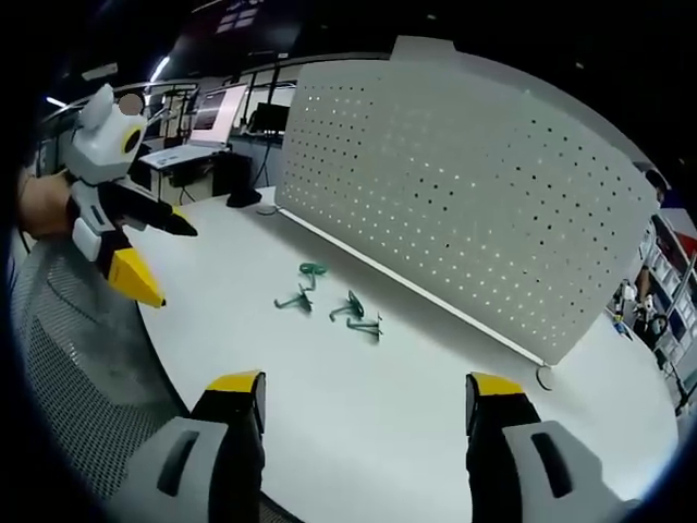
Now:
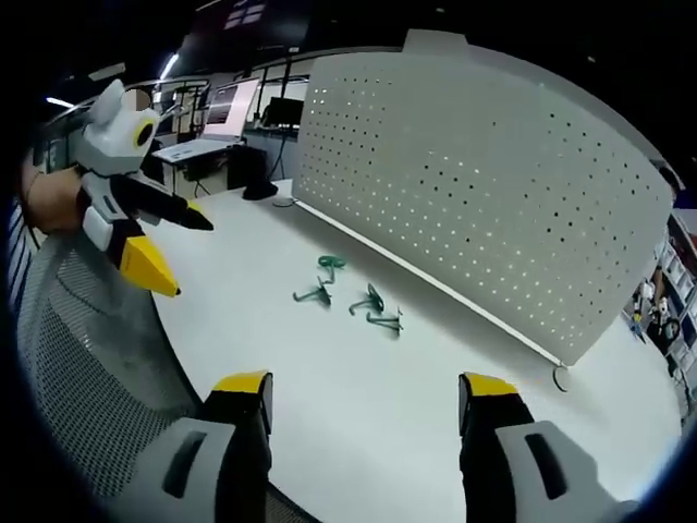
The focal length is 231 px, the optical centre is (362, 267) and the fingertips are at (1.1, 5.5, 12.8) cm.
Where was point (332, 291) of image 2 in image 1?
[313, 298]
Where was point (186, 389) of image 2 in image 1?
[172, 398]
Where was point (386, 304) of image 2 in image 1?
[365, 310]
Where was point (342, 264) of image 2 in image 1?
[323, 271]
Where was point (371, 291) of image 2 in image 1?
[352, 297]
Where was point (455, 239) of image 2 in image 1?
[435, 244]
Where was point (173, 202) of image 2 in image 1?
[159, 207]
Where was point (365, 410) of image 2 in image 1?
[347, 414]
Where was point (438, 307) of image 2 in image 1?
[418, 312]
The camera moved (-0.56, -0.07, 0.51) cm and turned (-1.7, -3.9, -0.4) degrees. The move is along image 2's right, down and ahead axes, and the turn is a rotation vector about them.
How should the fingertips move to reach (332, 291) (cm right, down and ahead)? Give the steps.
Same point in image 1: (313, 298)
Lens distortion: small
Corrected for the turn = (313, 298) rotated by (1.7, 3.9, 0.4) degrees = (329, 290)
Shift in x = 329 − 332 = -3 px, too small to triangulate
Depth ≈ 32.2 cm
Right of the camera = (x − centre x) × depth / focal length = (332 − 362) × 32.2 / 231 = -4.2 cm
Down from the camera = (y − centre y) × depth / focal length = (291 − 267) × 32.2 / 231 = 3.3 cm
Offset = (right, down, depth) − fingertips = (-4.2, 3.3, 32.2) − (1.1, 5.5, 12.8) = (-5.3, -2.2, 19.4) cm
Between the fingers? no
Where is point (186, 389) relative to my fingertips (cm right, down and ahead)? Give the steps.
Same point in image 1: (172, 398)
Lens distortion: too large to triangulate
Depth ≈ 15.3 cm
Right of the camera ≈ -17.3 cm
Down from the camera ≈ 12.0 cm
Offset = (right, down, depth) − fingertips = (-17.3, 12.0, 15.3) − (1.1, 5.5, 12.8) = (-18.4, 6.5, 2.5) cm
Between the fingers? no
